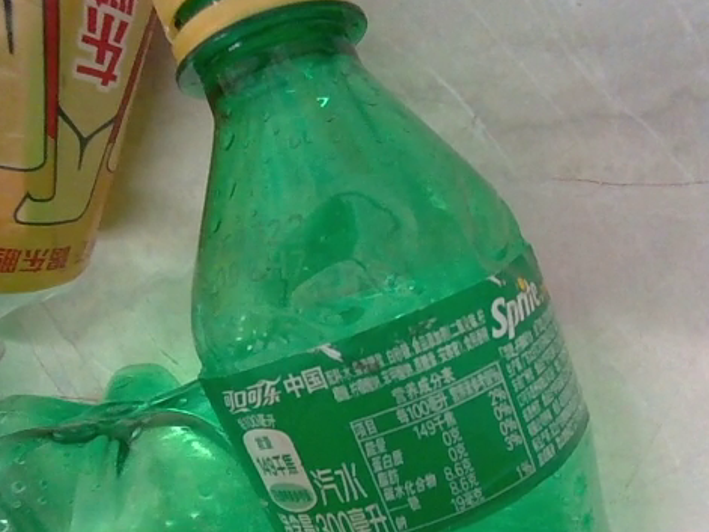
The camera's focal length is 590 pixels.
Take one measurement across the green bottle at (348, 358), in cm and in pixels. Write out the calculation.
True span: about 5.4 cm
Edge pixels: (212, 402), (549, 295)
Span in pixels = sqrt((549 - 212)^2 + (402 - 295)^2) = 354 px
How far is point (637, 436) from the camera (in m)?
0.141
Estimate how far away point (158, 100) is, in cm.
12.9
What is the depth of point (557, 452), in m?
0.089
